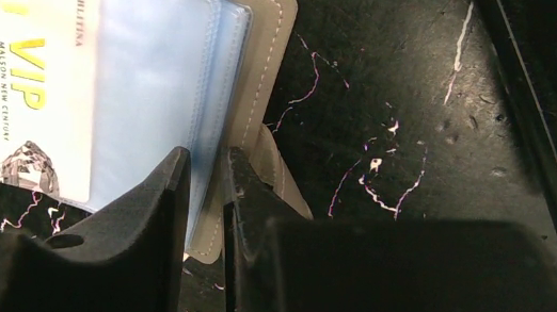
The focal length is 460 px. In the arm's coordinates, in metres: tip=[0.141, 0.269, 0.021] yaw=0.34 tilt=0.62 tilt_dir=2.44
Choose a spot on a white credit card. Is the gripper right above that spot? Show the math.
White credit card: at (17, 10)
Going straight down, the gripper lands at: (206, 152)
Offset right in the picture ≈ -0.059 m
Offset up in the picture ≈ 0.045 m
Picture right, in the arm's axes = (cos(yaw), sin(yaw)) = (cos(0.34), sin(0.34)) = (0.943, 0.333)
Picture up, in the arm's axes = (-sin(yaw), cos(yaw)) = (-0.333, 0.943)
Move = offset right * picture right + offset up * picture up = -0.059 * (0.943, 0.333) + 0.045 * (-0.333, 0.943) = (-0.071, 0.023) m
New position = tip + move = (0.141, 0.269) + (-0.071, 0.023) = (0.070, 0.292) m
Length of the move = sqrt((-0.071)^2 + 0.023^2) = 0.075 m
Lined up (within 0.02 m)? 0.075 >= 0.02, so no
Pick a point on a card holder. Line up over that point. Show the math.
Card holder: at (174, 29)
Going straight down, the gripper lands at: (206, 152)
Offset right in the picture ≈ -0.009 m
Offset up in the picture ≈ 0.040 m
Picture right, in the arm's axes = (cos(yaw), sin(yaw)) = (cos(0.34), sin(0.34)) = (0.943, 0.333)
Picture up, in the arm's axes = (-sin(yaw), cos(yaw)) = (-0.333, 0.943)
Move = offset right * picture right + offset up * picture up = -0.009 * (0.943, 0.333) + 0.040 * (-0.333, 0.943) = (-0.022, 0.035) m
New position = tip + move = (0.141, 0.269) + (-0.022, 0.035) = (0.119, 0.304) m
Length of the move = sqrt((-0.022)^2 + 0.035^2) = 0.041 m
Already lined up (within 0.02 m)? 0.041 >= 0.02, so no
